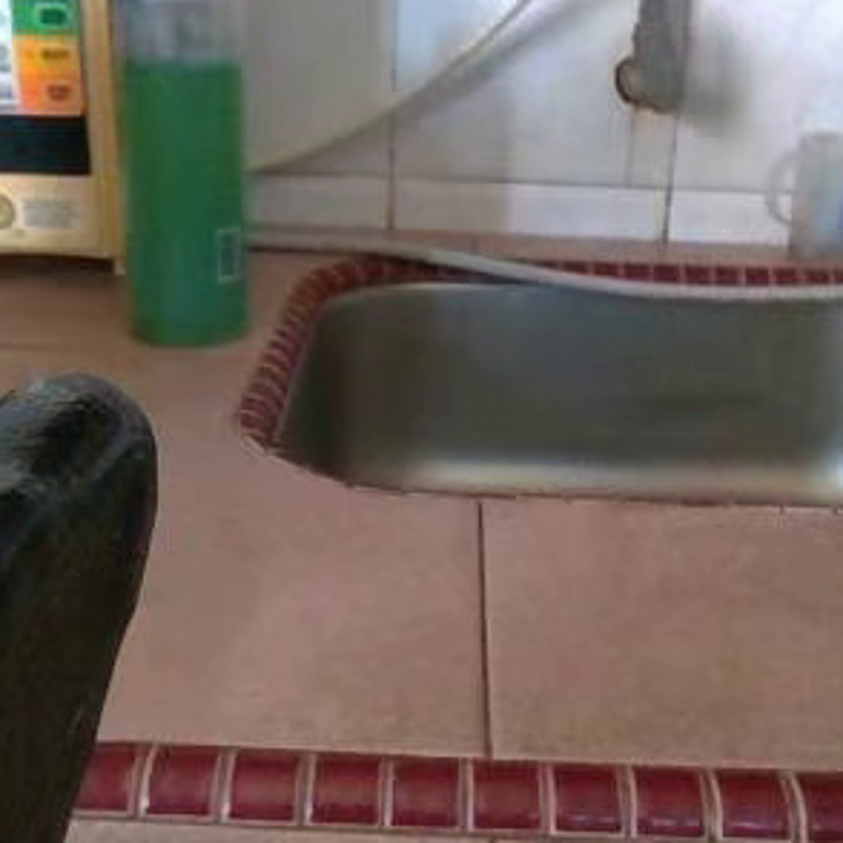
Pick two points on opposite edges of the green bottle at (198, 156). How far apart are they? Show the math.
Real size ≈ 5.3 cm
Edge pixels: (120, 158), (241, 156)
Apparent size = √((241 - 120)² + (158 - 156)²) = 121 px
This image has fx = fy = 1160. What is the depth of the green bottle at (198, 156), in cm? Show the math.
Distance from the camera = focal length × real size / apparent size = 1160 × 5.3 / 121 = 50.8 cm
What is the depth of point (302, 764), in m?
0.28
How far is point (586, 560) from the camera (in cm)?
37.0
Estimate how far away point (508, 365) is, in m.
0.71
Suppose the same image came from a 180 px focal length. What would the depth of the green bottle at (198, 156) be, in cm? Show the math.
Distance from the camera = focal length × real size / apparent size = 180 × 5.3 / 121 = 7.9 cm
